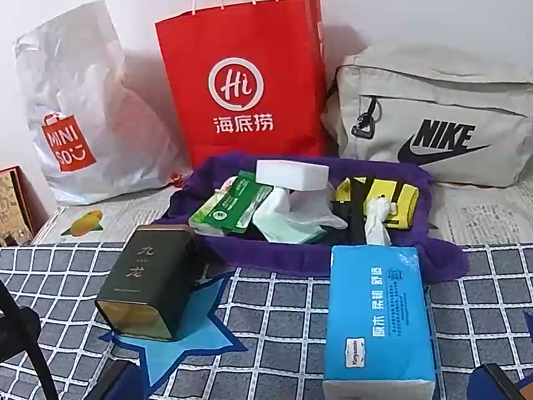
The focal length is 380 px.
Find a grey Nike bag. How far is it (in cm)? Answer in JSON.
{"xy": [465, 117], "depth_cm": 50.1}
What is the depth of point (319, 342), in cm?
36.9
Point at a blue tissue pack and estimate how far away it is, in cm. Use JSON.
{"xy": [379, 365], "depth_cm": 27.8}
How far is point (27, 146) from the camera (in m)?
0.726
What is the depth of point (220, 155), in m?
0.593
